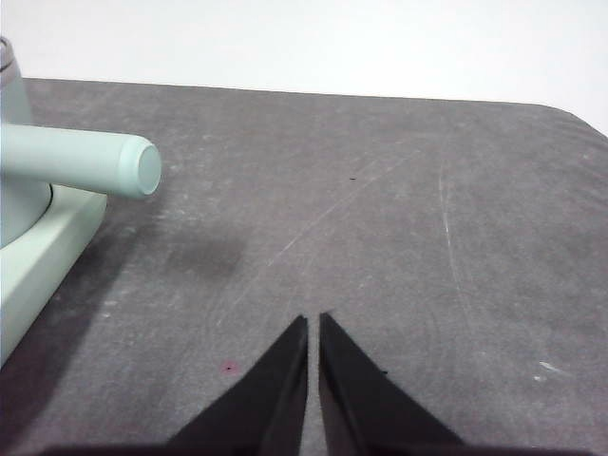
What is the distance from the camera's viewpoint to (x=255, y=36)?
0.642 m

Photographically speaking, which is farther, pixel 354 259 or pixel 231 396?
pixel 354 259

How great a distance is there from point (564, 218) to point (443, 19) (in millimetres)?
367

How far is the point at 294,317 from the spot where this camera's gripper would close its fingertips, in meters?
0.165

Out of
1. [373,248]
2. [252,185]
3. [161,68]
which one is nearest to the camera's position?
[373,248]

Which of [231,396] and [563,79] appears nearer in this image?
[231,396]

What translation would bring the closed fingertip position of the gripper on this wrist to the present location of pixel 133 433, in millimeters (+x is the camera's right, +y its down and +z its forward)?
(-89, 73, 90)

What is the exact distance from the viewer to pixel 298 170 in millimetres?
460

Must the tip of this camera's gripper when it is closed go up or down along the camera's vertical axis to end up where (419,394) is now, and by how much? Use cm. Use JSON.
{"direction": "down", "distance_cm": 6.5}

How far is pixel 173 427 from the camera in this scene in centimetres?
21.8

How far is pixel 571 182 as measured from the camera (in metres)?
0.481

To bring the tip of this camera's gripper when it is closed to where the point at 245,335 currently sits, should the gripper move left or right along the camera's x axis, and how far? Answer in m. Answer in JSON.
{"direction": "left", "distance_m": 0.042}

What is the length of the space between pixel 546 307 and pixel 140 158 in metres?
0.286

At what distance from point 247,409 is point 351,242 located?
28.8 centimetres

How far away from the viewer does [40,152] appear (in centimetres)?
21.0

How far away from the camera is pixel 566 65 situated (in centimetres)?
66.0

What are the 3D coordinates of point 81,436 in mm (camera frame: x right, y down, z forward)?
(-113, 103, 210)

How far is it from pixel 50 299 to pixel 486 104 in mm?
664

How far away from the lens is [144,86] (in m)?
0.656

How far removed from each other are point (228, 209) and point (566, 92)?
59.7 cm

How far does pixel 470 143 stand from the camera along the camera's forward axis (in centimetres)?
55.5

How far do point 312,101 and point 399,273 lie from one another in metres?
0.405

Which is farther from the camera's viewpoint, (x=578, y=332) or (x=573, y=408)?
(x=578, y=332)

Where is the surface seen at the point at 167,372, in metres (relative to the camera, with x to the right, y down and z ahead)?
(-0.081, 0.083, 0.244)

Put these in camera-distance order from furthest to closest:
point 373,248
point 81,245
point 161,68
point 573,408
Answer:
1. point 161,68
2. point 373,248
3. point 81,245
4. point 573,408

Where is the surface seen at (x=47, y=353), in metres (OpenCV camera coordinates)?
(-0.152, 0.073, 0.248)

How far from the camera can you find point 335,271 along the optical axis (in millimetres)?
327
